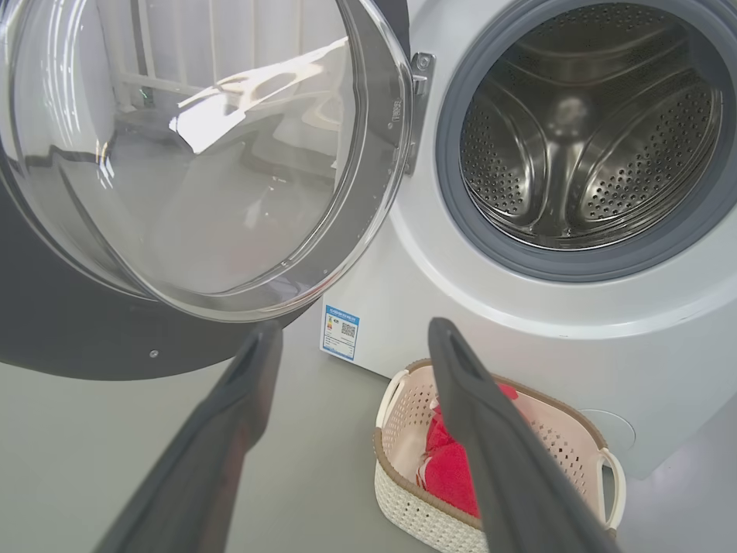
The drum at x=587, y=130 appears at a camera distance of 736 mm.
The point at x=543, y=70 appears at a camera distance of 732 mm.
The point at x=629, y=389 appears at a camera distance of 567 mm.
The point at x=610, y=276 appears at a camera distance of 532 mm.
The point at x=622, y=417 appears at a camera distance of 594 mm.
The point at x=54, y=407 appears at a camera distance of 581 mm.
